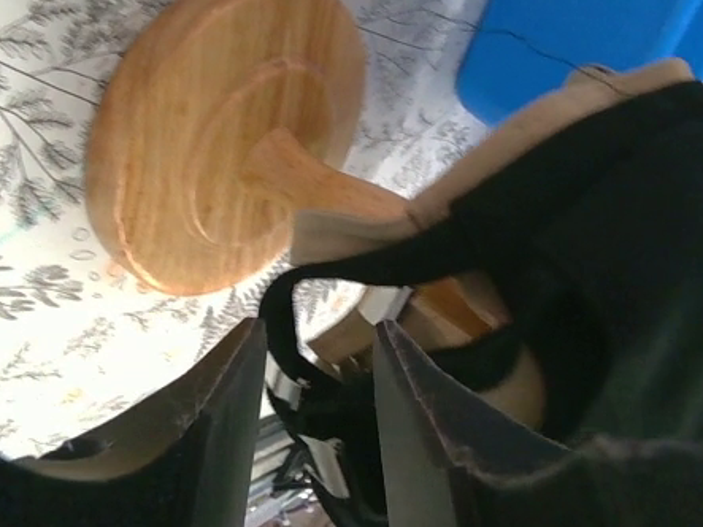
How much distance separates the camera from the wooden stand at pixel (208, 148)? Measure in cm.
approx. 24.0 centimetres
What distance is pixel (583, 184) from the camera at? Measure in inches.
approx. 6.9 inches
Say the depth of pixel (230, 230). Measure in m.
approx. 0.281 metres
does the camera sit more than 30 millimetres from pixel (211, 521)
yes
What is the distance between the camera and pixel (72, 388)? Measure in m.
approx. 0.296 metres
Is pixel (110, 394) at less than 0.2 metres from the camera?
no
